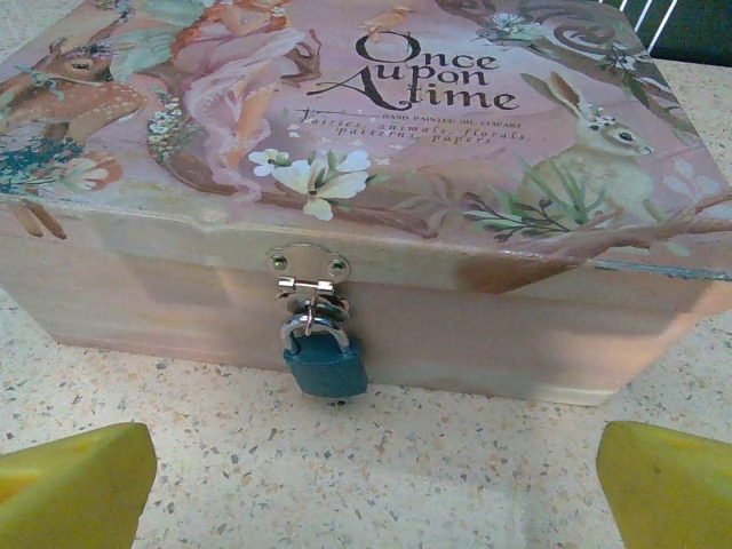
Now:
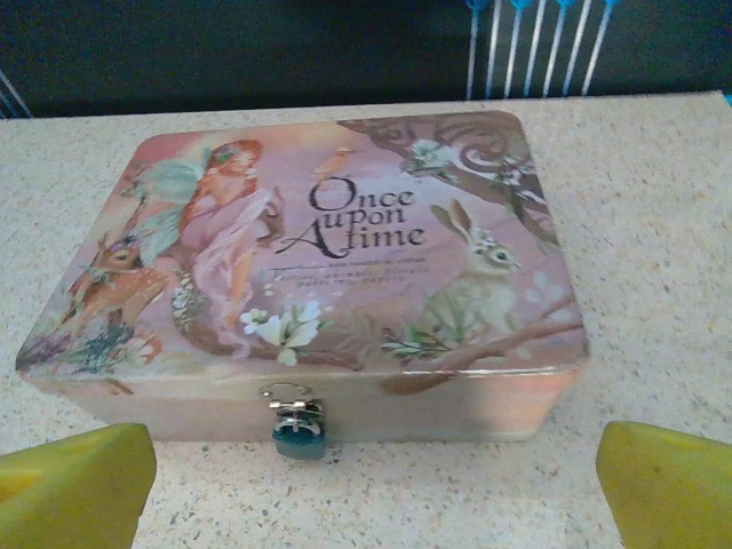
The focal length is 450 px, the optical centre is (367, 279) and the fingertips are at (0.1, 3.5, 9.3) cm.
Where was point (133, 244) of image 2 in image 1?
[101, 54]
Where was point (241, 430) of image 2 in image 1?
[218, 341]
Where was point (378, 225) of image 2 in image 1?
[451, 84]
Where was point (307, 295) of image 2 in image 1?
[350, 143]
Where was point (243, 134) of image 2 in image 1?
out of view
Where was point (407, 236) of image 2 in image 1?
[493, 99]
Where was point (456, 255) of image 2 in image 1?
[563, 127]
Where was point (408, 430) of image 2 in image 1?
[453, 369]
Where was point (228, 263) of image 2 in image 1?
[237, 95]
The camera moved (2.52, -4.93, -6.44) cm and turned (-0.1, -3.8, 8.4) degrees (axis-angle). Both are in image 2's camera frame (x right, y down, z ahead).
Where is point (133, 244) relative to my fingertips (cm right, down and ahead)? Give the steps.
Same point in image 1: (101, 54)
Lens distortion: small
Without the rotation = (101, 54) rotated by (0.1, 3.8, -8.4) degrees = (111, 99)
Parallax in y = 99 − 244 = -145 px
Pixels from centre = 99 − 279 = -180 px
Depth = (focal length × move down − pixels from centre × move ahead) ÷ parallax = (450 × (-4.93) − (-180) × (-6.44)) ÷ (-145) = (-2218.5 − 1159.2) ÷ (-145) = -3377.7 ÷ (-145) = 23.3 cm
Right of the camera ≈ -12.3 cm
Down from the camera ≈ -1.8 cm
Offset = (right, down, depth) − fingertips = (-12.3, -1.8, 23.3) − (0.1, 3.5, 9.3) = (-12.4, -5.3, 14.0) cm
Between the fingers? no
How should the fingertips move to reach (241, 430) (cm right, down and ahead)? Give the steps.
Same point in image 1: (218, 341)
Lens distortion: small
Without the rotation = (218, 341) rotated by (0.1, 3.8, -8.4) degrees = (261, 358)
Parallax in y = 358 − 430 = -72 px
Pixels from centre = 358 − 279 = 79 px
Depth = (focal length × move down − pixels from centre × move ahead) ÷ parallax = (450 × (-4.93) − 79 × (-6.44)) ÷ (-72) = (-2218.5 − (-508.76)) ÷ (-72) = -1709.74 ÷ (-72) = 23.7 cm
Right of the camera = (x − centre x) × depth ÷ focal length = (241 − 367) × 23.7 ÷ 450 = -6.6 cm
Down from the camera = (y − centre y) × depth ÷ focal length = (430 − 279) × 23.7 ÷ 450 = 8.0 cm
Offset = (right, down, depth) − fingertips = (-6.6, 8.0, 23.7) − (0.1, 3.5, 9.3) = (-6.7, 4.5, 14.4) cm
Between the fingers? no
